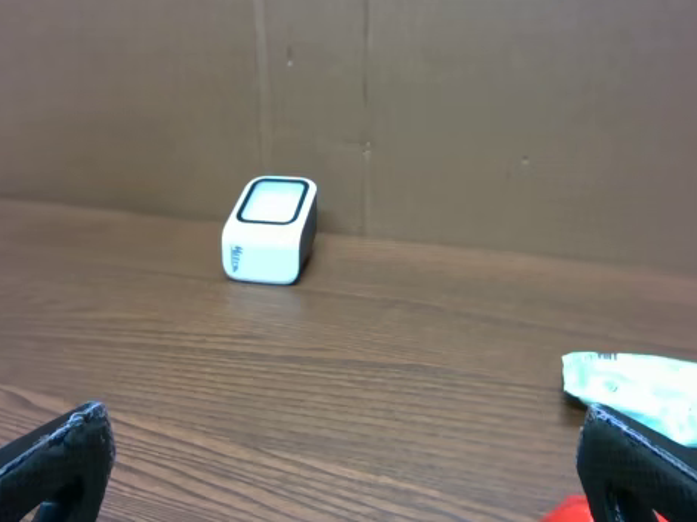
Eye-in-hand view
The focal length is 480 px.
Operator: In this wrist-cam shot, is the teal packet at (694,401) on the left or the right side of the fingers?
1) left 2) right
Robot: 2
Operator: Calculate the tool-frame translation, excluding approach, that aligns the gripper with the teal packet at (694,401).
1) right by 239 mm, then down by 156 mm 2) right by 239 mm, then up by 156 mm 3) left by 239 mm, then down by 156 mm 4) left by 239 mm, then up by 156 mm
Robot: 1
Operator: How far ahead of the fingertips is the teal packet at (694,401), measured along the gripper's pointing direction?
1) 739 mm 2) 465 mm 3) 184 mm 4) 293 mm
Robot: 3
